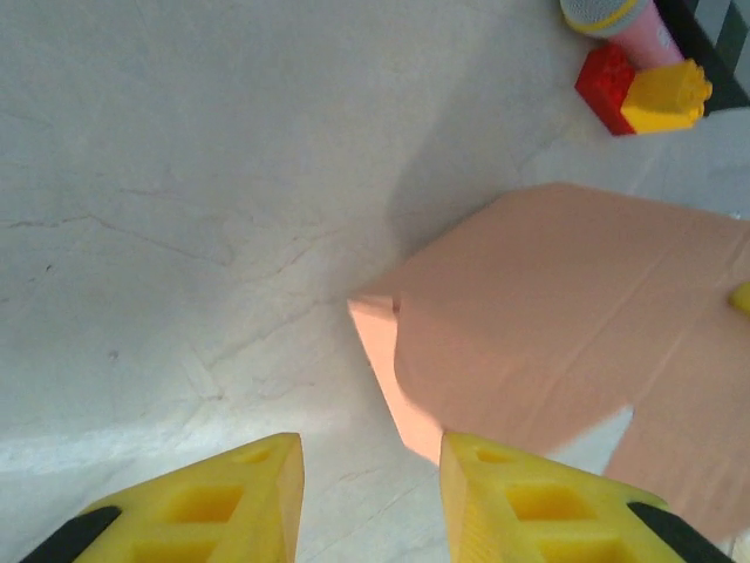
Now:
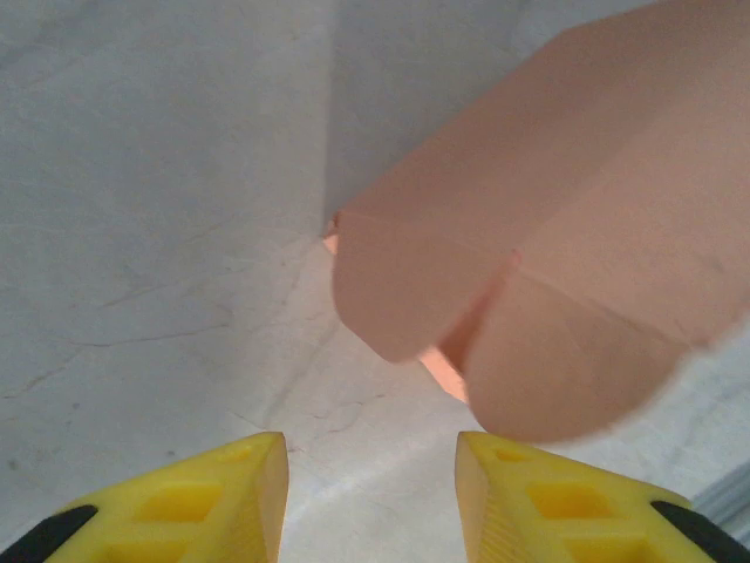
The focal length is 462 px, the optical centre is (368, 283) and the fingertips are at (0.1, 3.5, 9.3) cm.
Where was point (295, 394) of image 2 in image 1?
[247, 352]
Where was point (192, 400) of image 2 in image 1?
[160, 316]
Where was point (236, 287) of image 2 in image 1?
[250, 238]
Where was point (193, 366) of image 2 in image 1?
[177, 286]
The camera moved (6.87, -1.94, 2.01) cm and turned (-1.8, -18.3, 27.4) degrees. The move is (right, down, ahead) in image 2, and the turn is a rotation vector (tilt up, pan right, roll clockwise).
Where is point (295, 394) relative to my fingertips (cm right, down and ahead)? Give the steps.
In image 1: (247, 352)
Lens distortion: small
With the camera's turn undone = (247, 352) rotated by (1.8, 18.3, -27.4) degrees = (433, 349)
Parallax in x = 433 - 295 = 138 px
Pixels from centre = 433 - 368 = 65 px
Depth = (focal length * move right - pixels from centre * move ahead) / parallax = (462 * 6.87 - 65 * 2.01) / 138 = (3173.94 - 130.65) / 138 = 3043.29 / 138 = 22.1 cm
Right of the camera = (x - centre x) * depth / focal length = (295 - 368) * 22.1 / 462 = -3.5 cm
Down from the camera = (y - centre y) * depth / focal length = (394 - 283) * 22.1 / 462 = 5.3 cm
From the fingertips = (right, down, depth) - fingertips = (-3.5, 5.3, 22.1) - (0.1, 3.5, 9.3) = (-3.6, 1.8, 12.8) cm
If I closed now, would that point be between the fingertips? no
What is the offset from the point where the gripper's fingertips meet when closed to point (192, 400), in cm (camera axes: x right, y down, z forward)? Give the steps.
In image 1: (160, 316)
Lens distortion: small
With the camera's turn undone = (160, 316) rotated by (1.8, 18.3, -27.4) degrees = (347, 351)
Parallax in x = 347 - 192 = 155 px
Pixels from centre = 347 - 368 = -21 px
Depth = (focal length * move right - pixels from centre * move ahead) / parallax = (462 * 6.87 - (-21) * 2.01) / 155 = (3173.94 - (-42.21)) / 155 = 3216.15 / 155 = 20.7 cm
Right of the camera = (x - centre x) * depth / focal length = (192 - 368) * 20.7 / 462 = -7.9 cm
Down from the camera = (y - centre y) * depth / focal length = (400 - 283) * 20.7 / 462 = 5.2 cm
From the fingertips = (right, down, depth) - fingertips = (-7.9, 5.2, 20.7) - (0.1, 3.5, 9.3) = (-8.0, 1.7, 11.4) cm
If I closed now, would that point be between the fingertips? no
